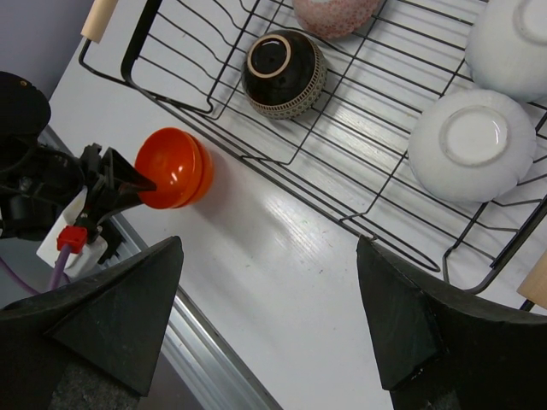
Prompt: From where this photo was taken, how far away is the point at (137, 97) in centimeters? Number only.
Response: 58.6

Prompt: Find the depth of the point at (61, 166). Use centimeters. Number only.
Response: 33.9

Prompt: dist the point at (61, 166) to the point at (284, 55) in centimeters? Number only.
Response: 26.5

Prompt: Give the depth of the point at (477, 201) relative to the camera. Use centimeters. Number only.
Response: 32.7

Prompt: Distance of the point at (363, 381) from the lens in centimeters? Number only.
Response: 41.3

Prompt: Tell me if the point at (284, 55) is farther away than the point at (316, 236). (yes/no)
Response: No.

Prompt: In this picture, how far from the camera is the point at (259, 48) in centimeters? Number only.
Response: 39.2

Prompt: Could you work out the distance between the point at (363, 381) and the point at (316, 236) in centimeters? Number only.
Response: 18.8

